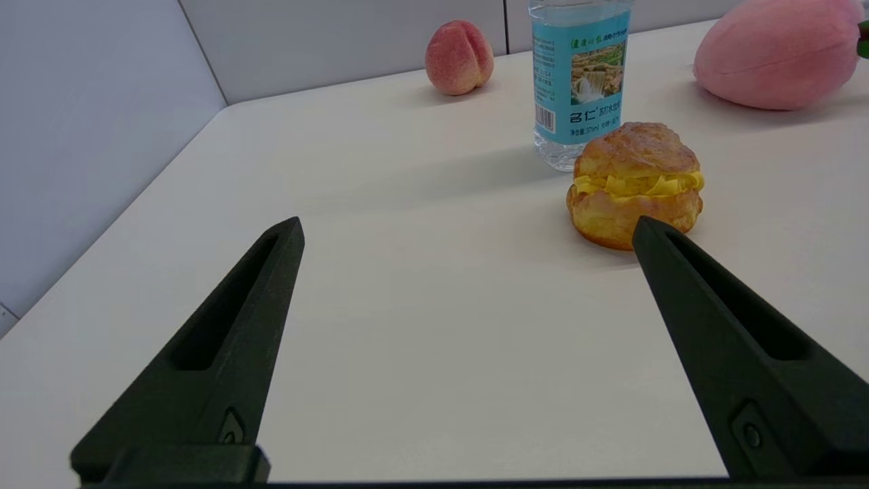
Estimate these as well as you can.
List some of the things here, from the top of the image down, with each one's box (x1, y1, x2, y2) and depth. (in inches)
1. clear plastic water bottle: [529, 0, 633, 172]; 11.2 in
2. pink plush toy: [694, 0, 864, 110]; 13.0 in
3. peach: [425, 20, 494, 95]; 18.5 in

